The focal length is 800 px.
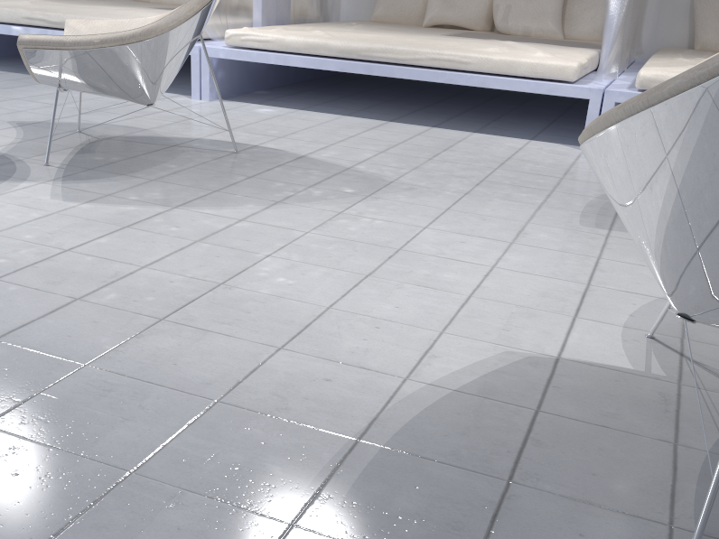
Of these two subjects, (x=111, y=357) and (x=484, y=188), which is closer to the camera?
(x=111, y=357)

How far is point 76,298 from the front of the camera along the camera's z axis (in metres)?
1.84

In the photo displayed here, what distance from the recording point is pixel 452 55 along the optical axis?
4046 millimetres

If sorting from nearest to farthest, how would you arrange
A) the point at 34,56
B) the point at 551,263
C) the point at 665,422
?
the point at 665,422
the point at 551,263
the point at 34,56

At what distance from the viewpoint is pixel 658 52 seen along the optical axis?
4836 millimetres

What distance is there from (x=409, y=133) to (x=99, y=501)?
10.4 feet

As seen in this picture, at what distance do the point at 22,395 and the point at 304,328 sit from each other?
1.97 ft

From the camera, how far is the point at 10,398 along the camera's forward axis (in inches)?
55.2

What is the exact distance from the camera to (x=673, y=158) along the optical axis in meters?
1.18

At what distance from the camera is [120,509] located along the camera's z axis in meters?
1.13

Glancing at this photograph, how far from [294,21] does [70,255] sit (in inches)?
151

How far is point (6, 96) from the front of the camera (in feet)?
14.3

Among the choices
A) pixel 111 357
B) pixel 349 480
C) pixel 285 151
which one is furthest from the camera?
pixel 285 151

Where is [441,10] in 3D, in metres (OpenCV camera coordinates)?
(0.58, -1.83, 5.73)

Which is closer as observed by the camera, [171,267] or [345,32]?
[171,267]

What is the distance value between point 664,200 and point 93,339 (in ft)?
3.68

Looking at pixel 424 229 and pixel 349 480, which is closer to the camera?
pixel 349 480

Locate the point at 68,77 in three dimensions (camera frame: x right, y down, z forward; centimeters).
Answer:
(-105, -69, 290)

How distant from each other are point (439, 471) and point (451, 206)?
64.2 inches

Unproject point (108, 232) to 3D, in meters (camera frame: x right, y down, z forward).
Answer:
(-0.72, -0.11, 2.30)

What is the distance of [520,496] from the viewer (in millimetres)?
1228

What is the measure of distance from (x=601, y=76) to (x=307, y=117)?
1.50 meters

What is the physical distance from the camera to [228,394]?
1467mm
